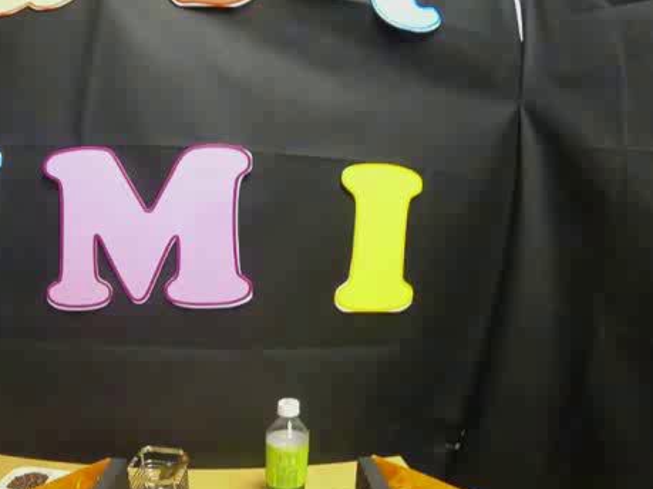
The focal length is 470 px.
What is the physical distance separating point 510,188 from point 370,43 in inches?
18.27

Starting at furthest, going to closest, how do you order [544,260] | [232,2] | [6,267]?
[544,260] > [232,2] > [6,267]

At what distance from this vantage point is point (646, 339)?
692 millimetres

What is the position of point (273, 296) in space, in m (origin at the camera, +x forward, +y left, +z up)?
(0.842, 0.095, -0.108)

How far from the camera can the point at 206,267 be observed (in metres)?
0.806

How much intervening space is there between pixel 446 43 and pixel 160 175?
711 millimetres

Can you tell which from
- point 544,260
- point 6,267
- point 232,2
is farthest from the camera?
point 544,260

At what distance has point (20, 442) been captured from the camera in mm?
700

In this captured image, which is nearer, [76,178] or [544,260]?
[76,178]

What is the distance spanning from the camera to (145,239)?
77.4 centimetres

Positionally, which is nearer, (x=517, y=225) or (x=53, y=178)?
(x=53, y=178)

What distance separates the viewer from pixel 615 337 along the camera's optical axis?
75.0cm

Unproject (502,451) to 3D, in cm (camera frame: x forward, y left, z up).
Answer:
(90.5, -41.9, -51.7)

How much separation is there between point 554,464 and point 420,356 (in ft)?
1.345

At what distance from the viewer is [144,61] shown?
770mm

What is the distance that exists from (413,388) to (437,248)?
1.117 ft

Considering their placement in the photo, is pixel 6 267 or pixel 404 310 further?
pixel 404 310

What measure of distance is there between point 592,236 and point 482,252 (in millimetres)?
246

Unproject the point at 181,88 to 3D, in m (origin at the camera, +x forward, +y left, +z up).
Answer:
(0.791, 0.257, 0.336)

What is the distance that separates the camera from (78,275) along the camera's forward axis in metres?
0.741

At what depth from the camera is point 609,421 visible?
71.3 centimetres

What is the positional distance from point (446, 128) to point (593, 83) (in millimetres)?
372

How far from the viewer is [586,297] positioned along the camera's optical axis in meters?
0.824
